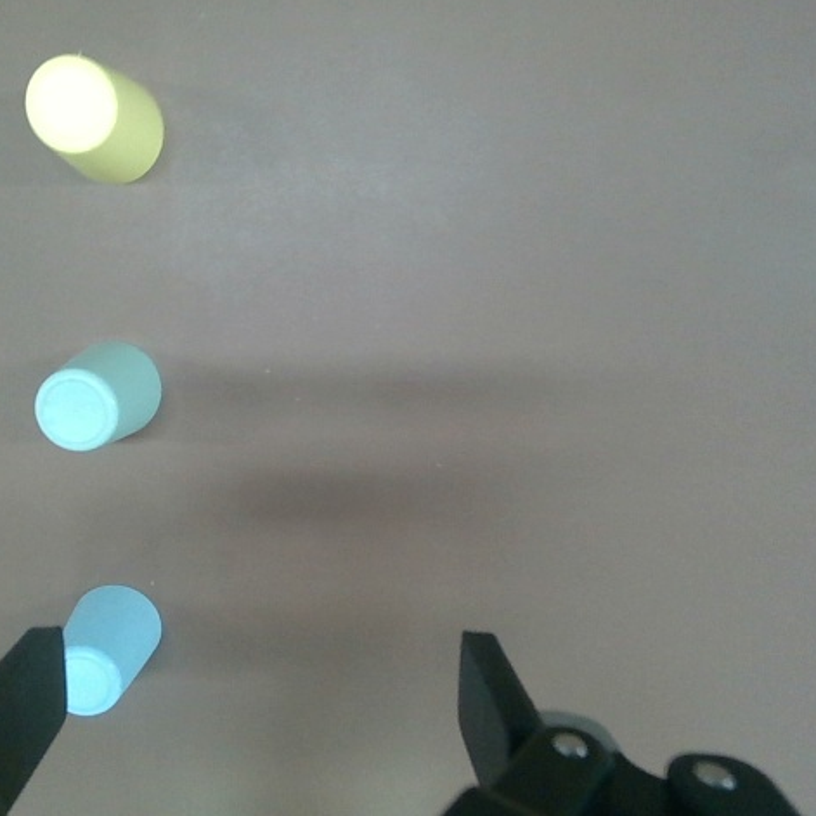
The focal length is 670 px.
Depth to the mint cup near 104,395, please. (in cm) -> about 43.9 cm
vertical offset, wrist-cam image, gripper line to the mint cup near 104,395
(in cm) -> 3.2 cm up
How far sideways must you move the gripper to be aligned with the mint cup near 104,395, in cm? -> 12.4 cm left
